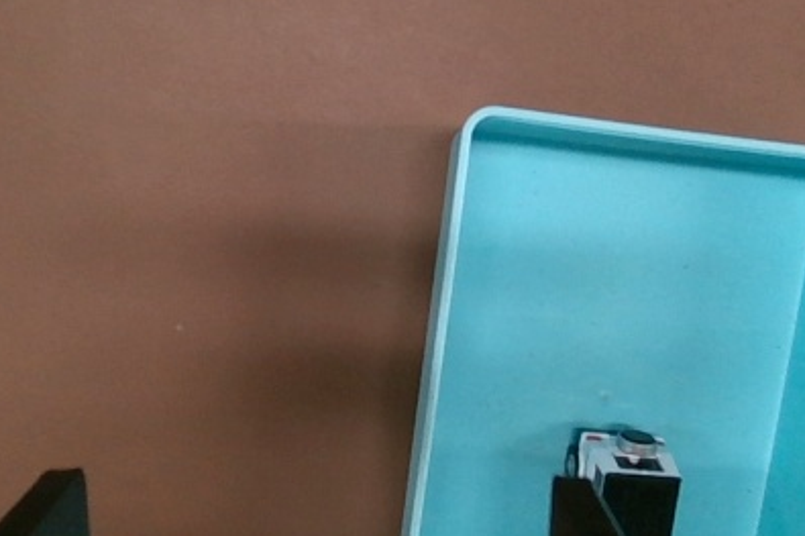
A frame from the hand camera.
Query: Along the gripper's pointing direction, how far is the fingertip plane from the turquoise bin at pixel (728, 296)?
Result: approximately 12.0 in
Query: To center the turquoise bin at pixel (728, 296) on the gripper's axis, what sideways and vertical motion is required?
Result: right 8.8 in, down 1.1 in
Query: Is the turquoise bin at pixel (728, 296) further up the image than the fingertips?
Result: yes
